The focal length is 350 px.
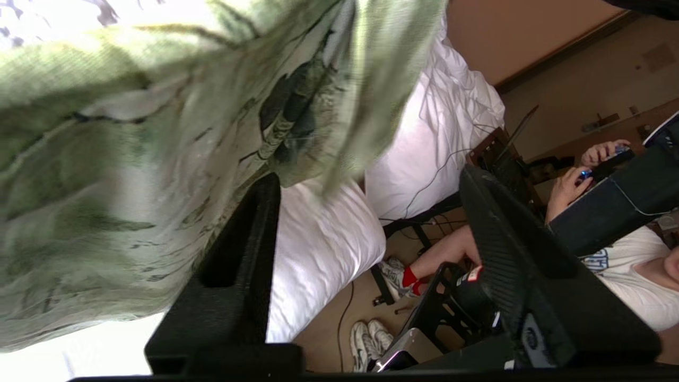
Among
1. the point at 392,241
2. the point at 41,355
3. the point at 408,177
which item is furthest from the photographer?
the point at 392,241

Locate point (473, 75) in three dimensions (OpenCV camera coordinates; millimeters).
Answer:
(762, -692, 1932)

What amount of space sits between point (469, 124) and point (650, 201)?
1.305 m

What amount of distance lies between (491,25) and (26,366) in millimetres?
2887

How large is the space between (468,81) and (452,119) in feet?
1.612

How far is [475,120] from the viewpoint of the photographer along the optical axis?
1723 mm

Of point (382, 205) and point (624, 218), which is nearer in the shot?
point (624, 218)

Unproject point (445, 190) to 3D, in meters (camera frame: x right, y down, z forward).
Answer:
(0.465, -0.023, 1.495)

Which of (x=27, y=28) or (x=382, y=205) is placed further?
(x=382, y=205)

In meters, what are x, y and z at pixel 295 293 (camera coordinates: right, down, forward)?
(-0.094, 0.205, 0.712)

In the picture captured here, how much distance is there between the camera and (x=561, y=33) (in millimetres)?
2263

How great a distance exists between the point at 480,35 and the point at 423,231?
5.165ft

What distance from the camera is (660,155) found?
0.397 m

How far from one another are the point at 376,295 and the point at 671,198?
4.707ft

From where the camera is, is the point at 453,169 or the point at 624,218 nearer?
the point at 624,218

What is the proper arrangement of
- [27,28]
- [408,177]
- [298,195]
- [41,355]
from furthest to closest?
[408,177]
[298,195]
[27,28]
[41,355]

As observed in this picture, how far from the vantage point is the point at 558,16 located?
7.313ft

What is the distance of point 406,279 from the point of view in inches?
66.72

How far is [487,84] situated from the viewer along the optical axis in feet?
6.667

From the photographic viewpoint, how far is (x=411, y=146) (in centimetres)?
140.1

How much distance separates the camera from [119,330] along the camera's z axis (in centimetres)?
48.1

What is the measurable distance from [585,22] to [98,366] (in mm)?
2914

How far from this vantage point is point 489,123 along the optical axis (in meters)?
1.842
